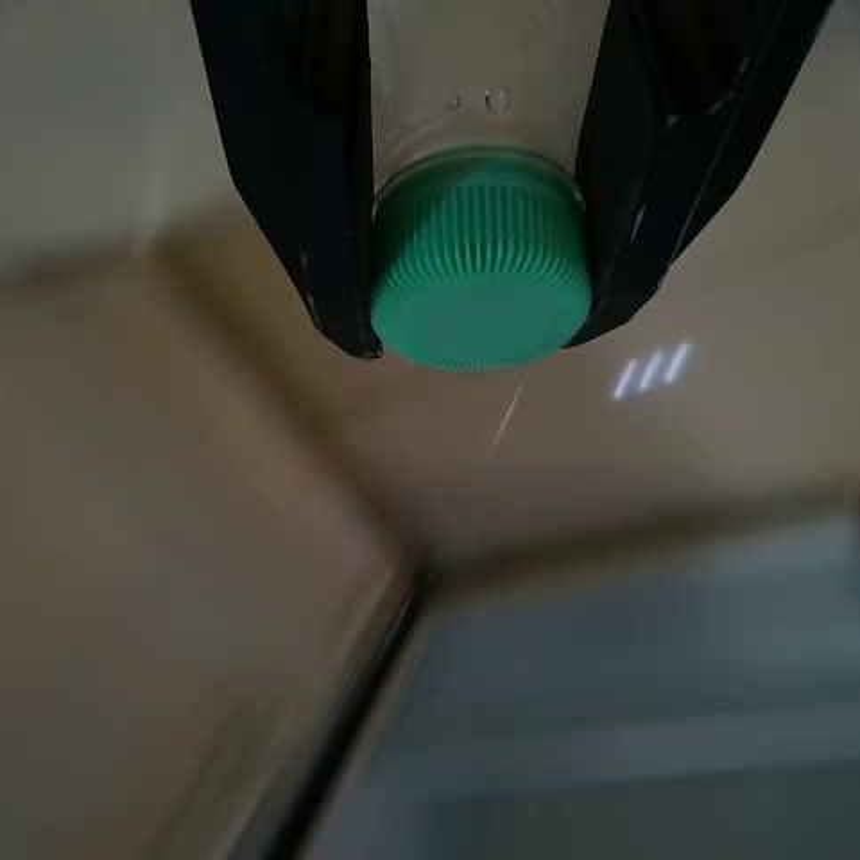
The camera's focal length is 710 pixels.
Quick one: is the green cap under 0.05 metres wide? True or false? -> true
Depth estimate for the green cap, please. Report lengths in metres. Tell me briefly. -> Depth: 0.080 metres.
